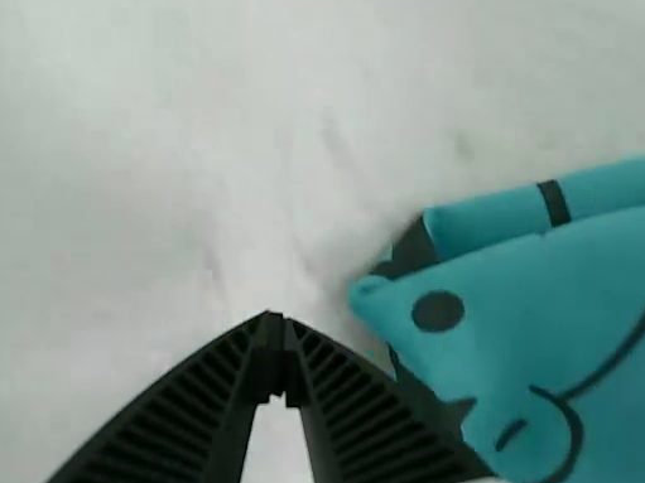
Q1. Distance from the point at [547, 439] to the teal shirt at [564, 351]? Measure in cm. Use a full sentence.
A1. The actual distance between the teal shirt at [564, 351] and the point at [547, 439] is close to 2.2 centimetres.

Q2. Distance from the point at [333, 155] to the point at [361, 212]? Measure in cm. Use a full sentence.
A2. The actual distance between the point at [361, 212] and the point at [333, 155] is close to 1.6 centimetres.

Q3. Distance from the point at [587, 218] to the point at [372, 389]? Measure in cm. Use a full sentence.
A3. The actual distance between the point at [372, 389] and the point at [587, 218] is close to 6.2 centimetres.

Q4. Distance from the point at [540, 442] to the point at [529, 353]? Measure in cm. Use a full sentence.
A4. The actual distance between the point at [529, 353] and the point at [540, 442] is close to 2.2 centimetres.

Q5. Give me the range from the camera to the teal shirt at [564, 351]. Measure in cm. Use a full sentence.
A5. The estimated depth of the teal shirt at [564, 351] from the camera is 12.6 centimetres.

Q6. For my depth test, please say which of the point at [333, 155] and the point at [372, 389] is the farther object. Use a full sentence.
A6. In this photo, of the point at [333, 155] and the point at [372, 389], the more distant one is the point at [333, 155].

